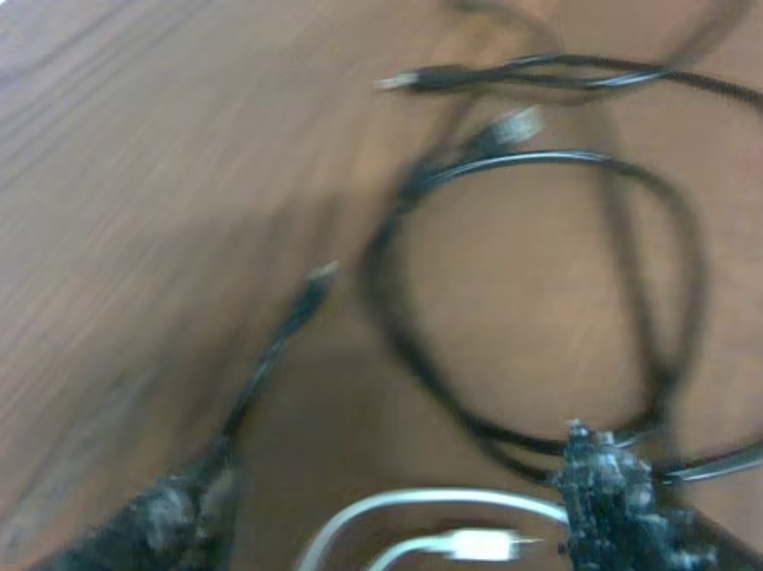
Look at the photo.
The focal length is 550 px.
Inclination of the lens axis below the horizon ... 58°
